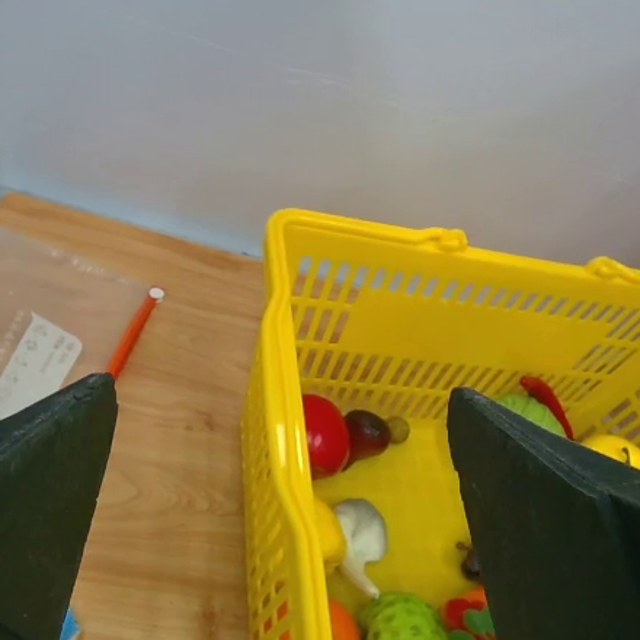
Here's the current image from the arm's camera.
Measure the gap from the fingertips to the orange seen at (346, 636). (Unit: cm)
34.6
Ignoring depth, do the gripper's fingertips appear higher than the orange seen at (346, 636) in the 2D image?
yes
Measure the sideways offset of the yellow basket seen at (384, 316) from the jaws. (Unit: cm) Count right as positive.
+8.1
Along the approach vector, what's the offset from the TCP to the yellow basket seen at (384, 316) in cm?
23.3
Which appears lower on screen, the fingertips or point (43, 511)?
point (43, 511)
